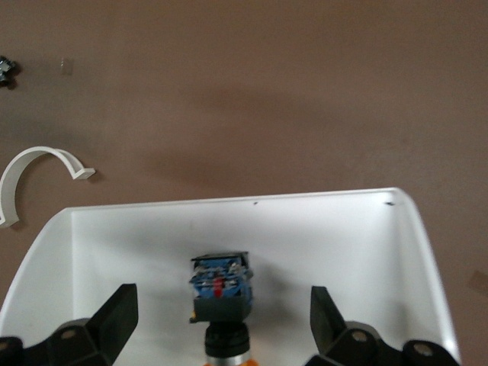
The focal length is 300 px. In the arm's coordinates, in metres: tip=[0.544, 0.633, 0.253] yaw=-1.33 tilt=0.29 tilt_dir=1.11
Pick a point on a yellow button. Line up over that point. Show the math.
Yellow button: at (221, 293)
Spot straight below the gripper: (233, 284)
Error right in the picture ≈ -0.007 m
Error up in the picture ≈ -0.005 m
Picture right, in the arm's axes = (cos(yaw), sin(yaw)) = (cos(-1.33), sin(-1.33)) = (0.238, -0.971)
Picture up, in the arm's axes = (-sin(yaw), cos(yaw)) = (0.971, 0.238)
Move = error right * picture right + error up * picture up = -0.007 * (0.238, -0.971) + (-0.005) * (0.971, 0.238) = (-0.007, 0.006) m
New position = tip + move = (0.544, 0.633) + (-0.007, 0.006) = (0.537, 0.639) m
Length of the move = sqrt((-0.007)^2 + 0.006^2) = 0.009 m
Lined up before moving (within 0.02 m)? 0.009 < 0.02, so yes
